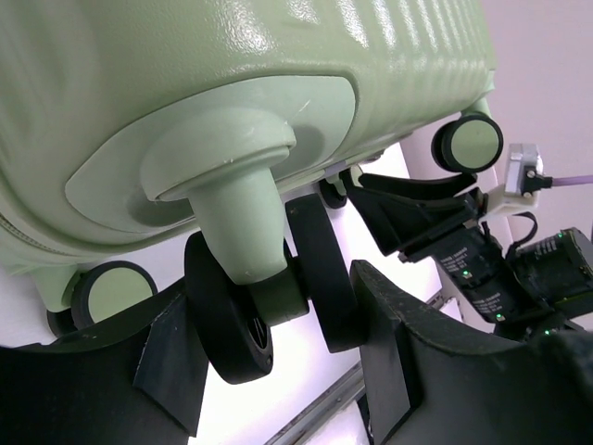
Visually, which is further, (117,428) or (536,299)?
(536,299)

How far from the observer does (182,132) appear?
0.096 metres

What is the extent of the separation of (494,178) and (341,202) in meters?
0.328

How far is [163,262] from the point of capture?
30.5 centimetres

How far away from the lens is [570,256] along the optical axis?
0.303 m

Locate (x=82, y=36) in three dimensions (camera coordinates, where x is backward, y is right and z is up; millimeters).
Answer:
(-85, -50, 45)

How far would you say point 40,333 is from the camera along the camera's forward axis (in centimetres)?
23.2

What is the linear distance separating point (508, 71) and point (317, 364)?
1.970 ft

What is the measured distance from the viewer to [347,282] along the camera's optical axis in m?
0.113

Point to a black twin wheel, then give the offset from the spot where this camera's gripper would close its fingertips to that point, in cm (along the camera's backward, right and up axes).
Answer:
(232,324), offset (4.4, -1.2, -1.1)

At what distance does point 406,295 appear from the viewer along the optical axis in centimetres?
10.2

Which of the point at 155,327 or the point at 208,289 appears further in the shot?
the point at 208,289

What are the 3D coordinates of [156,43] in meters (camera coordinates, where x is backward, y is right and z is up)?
(-0.085, -0.033, 0.044)

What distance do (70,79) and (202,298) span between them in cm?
6.7

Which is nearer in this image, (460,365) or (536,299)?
(460,365)

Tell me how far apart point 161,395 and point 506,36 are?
30.61 inches

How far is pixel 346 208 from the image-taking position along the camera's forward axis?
53.3cm

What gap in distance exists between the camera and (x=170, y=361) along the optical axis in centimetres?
8.9
